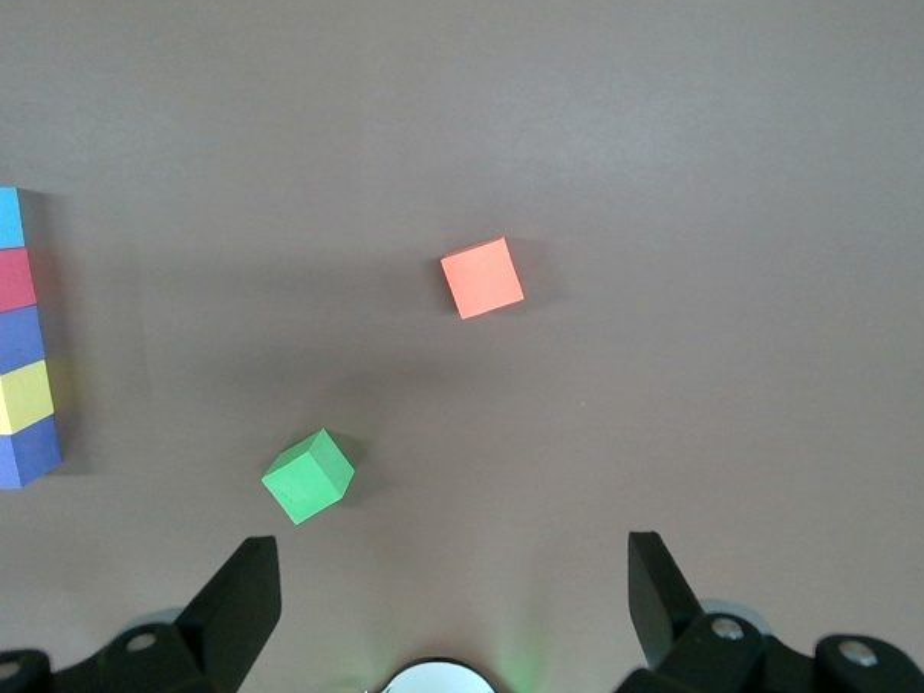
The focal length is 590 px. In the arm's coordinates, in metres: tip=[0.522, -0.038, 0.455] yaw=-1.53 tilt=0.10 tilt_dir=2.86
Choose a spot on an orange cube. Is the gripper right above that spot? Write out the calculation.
Orange cube: at (481, 273)
Spot straight below the gripper: (490, 300)
Gap right in the image ≈ -0.009 m
Gap up in the image ≈ 0.026 m
Image right, in the arm's axes = (cos(yaw), sin(yaw)) = (cos(-1.53), sin(-1.53)) = (0.041, -0.999)
Image up, in the arm's axes = (-sin(yaw), cos(yaw)) = (0.999, 0.041)
Move = gap right * image right + gap up * image up = -0.009 * (0.041, -0.999) + 0.026 * (0.999, 0.041) = (0.026, 0.010) m
Goal = tip + move = (0.522, -0.038) + (0.026, 0.010) = (0.548, -0.028) m
Length of the move = sqrt(0.026^2 + 0.010^2) = 0.028 m
Lined up (within 0.02 m)? 0.028 >= 0.02, so no
